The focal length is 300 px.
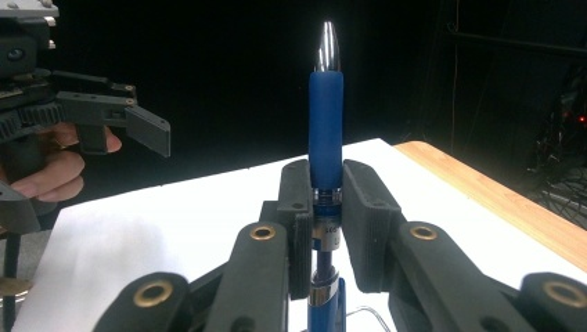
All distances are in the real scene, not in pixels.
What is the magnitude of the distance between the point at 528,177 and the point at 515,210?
1.273 m

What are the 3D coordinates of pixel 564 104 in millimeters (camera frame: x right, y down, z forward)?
(1272, -289, 1405)

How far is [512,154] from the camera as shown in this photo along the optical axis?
1.307 m

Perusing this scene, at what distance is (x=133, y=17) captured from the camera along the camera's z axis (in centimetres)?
64.0

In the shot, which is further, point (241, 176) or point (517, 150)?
point (517, 150)

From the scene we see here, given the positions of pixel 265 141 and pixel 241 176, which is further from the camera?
pixel 265 141

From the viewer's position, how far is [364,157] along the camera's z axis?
50.1cm

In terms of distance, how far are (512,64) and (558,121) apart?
484mm

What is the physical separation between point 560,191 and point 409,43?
1.156 metres

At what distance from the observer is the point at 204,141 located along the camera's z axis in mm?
817

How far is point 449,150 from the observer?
54.68 inches

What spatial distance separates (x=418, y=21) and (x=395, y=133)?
0.429m

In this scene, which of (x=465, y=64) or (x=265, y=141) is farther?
(x=465, y=64)

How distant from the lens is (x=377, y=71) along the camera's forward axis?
1.075m

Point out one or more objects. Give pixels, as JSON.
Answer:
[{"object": "blue pen", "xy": [326, 130]}]

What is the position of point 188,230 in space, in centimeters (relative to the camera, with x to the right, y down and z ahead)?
(-12.4, 7.7, 35.6)

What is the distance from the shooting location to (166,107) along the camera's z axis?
29.16 inches

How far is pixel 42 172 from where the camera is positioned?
21.5 cm
